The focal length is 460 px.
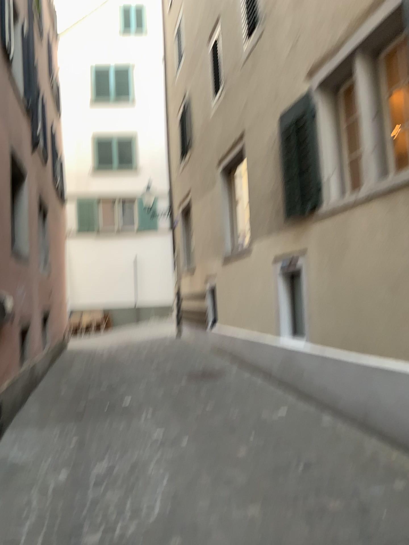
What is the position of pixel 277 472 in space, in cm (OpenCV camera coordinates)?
(55, 155, 351)

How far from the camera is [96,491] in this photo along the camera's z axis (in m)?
3.38

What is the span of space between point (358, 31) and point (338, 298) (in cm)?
262

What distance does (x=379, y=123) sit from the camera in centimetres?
450

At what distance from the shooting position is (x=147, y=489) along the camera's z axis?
3.37m

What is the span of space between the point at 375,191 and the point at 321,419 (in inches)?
93.0

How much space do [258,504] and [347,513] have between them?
1.87ft

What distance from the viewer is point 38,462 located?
3957mm

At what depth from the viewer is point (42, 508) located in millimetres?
3154

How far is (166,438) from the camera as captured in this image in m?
4.42

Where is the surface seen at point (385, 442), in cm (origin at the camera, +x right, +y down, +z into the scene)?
(159, 152, 403)

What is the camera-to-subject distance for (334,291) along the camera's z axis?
500 centimetres

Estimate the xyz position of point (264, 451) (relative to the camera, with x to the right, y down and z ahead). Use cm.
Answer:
(51, 156, 395)

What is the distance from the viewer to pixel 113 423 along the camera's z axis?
4.95 m

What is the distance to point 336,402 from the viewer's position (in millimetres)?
4887
